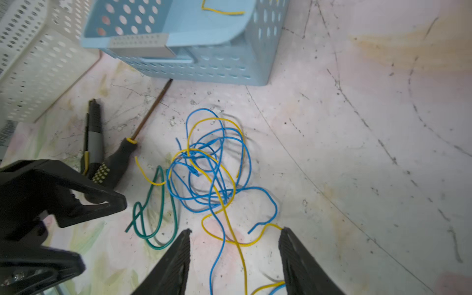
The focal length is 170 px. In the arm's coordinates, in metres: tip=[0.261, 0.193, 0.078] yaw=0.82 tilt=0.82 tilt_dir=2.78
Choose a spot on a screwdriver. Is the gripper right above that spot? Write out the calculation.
Screwdriver: at (120, 158)
Spot straight below the gripper: (260, 222)
Gap right in the image ~ -0.187 m
Gap up in the image ~ 0.065 m
Image right, in the arm's axes = (cos(yaw), sin(yaw)) = (cos(0.82), sin(0.82)) = (0.682, 0.731)
Image up, in the arm's axes = (-sin(yaw), cos(yaw)) = (-0.731, 0.682)
Move = gap right * image right + gap up * image up = -0.187 * (0.682, 0.731) + 0.065 * (-0.731, 0.682) = (-0.175, -0.092) m
Target = tip + move = (0.261, 0.193) + (-0.175, -0.092) = (0.086, 0.101) m
Distance to move = sqrt((-0.175)**2 + (-0.092)**2) = 0.198 m
Lined up (within 0.02 m)? 0.198 >= 0.02, so no
